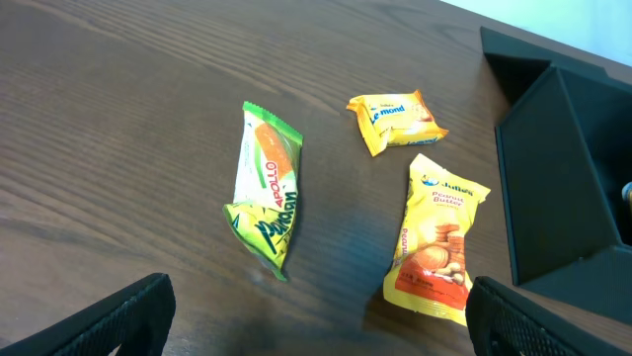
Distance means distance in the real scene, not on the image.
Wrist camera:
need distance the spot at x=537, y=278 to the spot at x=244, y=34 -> 351 millimetres
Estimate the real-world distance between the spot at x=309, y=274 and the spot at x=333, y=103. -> 173 millimetres
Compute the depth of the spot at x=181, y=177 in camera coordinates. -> 234 millimetres
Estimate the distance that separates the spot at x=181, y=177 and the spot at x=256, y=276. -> 92 millimetres
